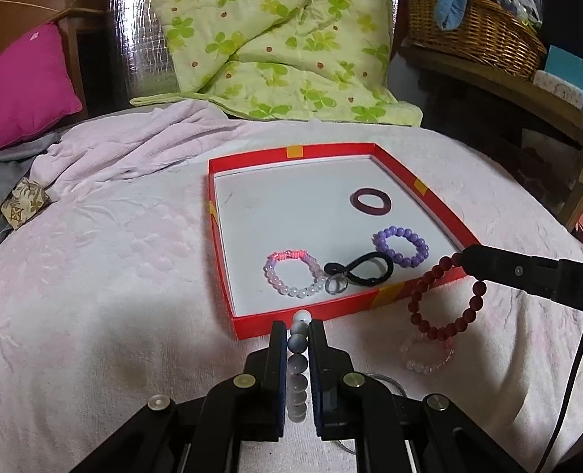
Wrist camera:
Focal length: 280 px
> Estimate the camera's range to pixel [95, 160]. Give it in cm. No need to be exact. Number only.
42
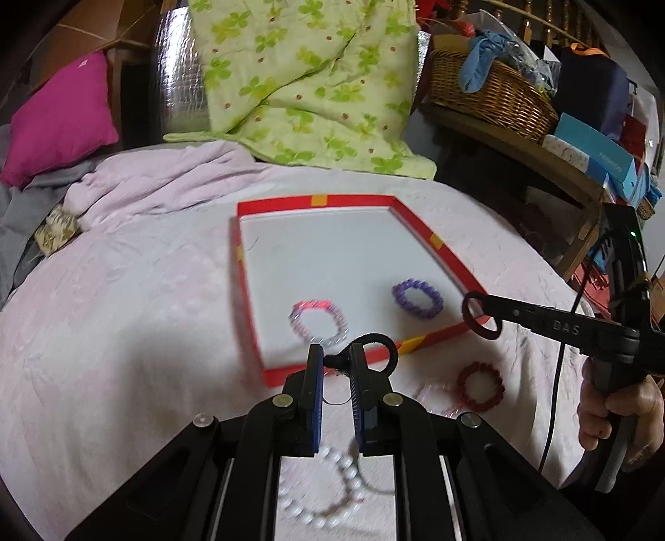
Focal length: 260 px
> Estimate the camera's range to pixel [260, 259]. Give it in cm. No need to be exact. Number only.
29
